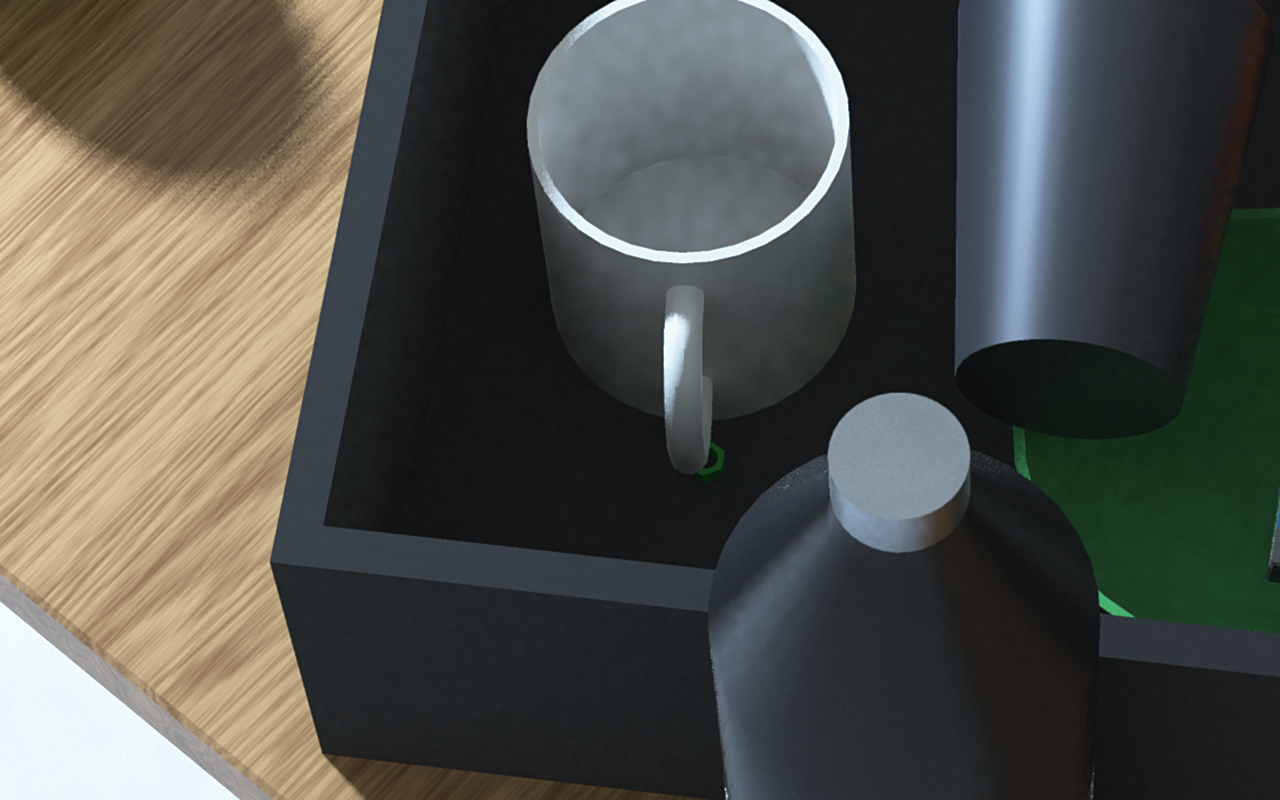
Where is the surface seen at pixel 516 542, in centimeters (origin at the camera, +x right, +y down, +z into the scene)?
(-3.4, 3.9, 145.9)

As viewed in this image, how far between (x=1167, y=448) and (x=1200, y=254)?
96mm

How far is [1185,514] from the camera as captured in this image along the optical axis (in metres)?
1.447

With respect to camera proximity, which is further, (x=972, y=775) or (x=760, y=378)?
(x=760, y=378)

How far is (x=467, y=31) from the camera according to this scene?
1475mm

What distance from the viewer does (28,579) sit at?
1.466m

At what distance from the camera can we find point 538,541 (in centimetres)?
145.9

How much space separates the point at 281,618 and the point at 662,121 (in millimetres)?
176

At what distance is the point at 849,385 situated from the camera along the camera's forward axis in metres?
1.476

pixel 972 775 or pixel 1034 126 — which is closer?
pixel 972 775

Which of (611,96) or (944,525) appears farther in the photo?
(611,96)

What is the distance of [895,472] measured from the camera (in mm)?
1118

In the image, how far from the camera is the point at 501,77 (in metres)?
1.528

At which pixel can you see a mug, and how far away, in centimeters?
[687,176], 150.5 centimeters

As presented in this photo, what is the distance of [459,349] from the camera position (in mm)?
1488

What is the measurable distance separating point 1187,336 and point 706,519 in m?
0.160

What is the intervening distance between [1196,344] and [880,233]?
0.145 meters

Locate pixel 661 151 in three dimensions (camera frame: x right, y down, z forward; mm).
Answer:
(6, -70, 1503)
